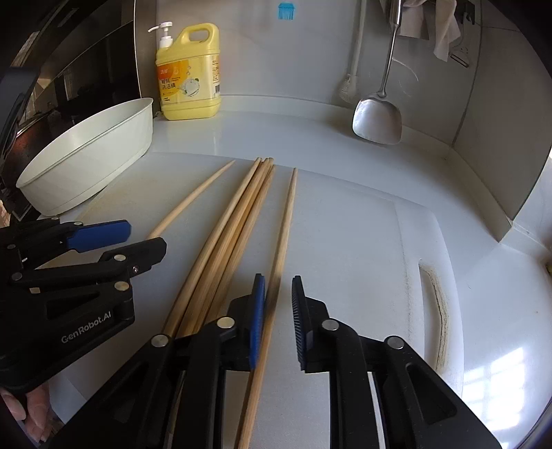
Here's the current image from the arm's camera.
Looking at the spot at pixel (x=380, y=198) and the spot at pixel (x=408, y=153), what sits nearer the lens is the spot at pixel (x=380, y=198).
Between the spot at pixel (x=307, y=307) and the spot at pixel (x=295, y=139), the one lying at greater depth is the spot at pixel (x=295, y=139).
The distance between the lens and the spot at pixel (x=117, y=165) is 8.2 in.
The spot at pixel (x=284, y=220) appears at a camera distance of 6.7 in.
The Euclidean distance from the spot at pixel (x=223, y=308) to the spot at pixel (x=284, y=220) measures 3.3 in.
